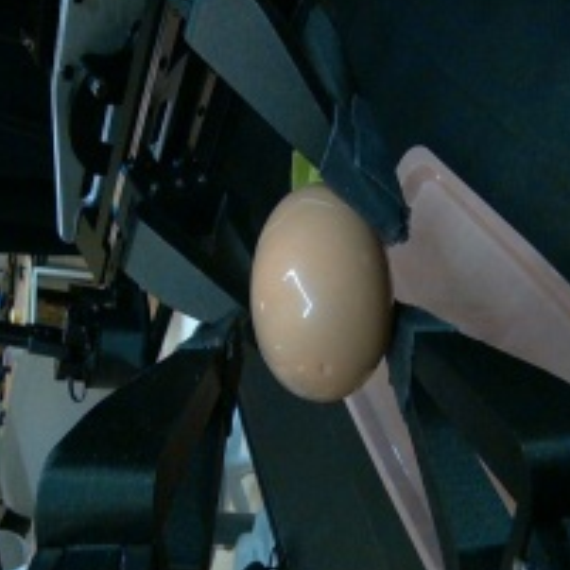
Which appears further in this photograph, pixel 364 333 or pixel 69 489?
pixel 364 333

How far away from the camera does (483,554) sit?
0.10 m

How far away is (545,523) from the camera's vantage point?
0.07 meters

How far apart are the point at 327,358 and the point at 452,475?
38 mm

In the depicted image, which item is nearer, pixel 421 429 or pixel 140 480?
pixel 140 480

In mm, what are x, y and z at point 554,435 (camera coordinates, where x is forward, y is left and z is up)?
(73, -45, -19)

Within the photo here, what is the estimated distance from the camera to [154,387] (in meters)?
0.10

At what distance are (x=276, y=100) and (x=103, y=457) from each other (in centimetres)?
8.8

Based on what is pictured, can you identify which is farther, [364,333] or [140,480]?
[364,333]

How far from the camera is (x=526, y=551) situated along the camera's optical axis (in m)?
0.07

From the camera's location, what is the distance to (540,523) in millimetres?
71

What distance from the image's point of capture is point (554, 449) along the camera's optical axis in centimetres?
7.2

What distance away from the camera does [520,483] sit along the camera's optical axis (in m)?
0.07

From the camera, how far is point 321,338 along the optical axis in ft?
0.39

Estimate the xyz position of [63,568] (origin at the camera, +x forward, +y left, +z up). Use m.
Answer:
(0.070, 0.035, -0.033)

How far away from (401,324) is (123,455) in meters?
0.08

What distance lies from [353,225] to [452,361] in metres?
0.04

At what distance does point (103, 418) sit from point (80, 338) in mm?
711

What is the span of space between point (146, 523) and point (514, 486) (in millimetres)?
61

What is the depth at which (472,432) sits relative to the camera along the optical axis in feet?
0.29

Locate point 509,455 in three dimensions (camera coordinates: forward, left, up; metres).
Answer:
(0.075, -0.038, -0.022)
